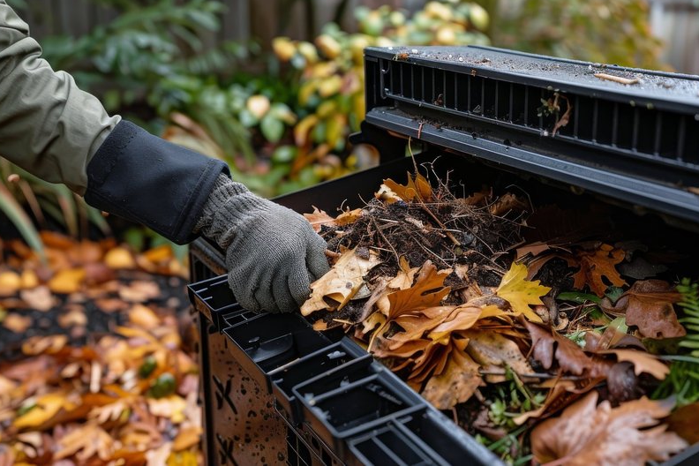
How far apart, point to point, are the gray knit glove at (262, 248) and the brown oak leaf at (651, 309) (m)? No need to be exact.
My estimate is 0.35 metres.
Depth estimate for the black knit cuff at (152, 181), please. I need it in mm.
It's roughly 1100 millimetres from the lens.
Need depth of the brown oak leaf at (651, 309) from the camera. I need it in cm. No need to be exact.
Looks like 97 centimetres.
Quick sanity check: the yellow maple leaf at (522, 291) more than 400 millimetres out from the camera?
yes
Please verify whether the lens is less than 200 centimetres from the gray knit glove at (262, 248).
yes
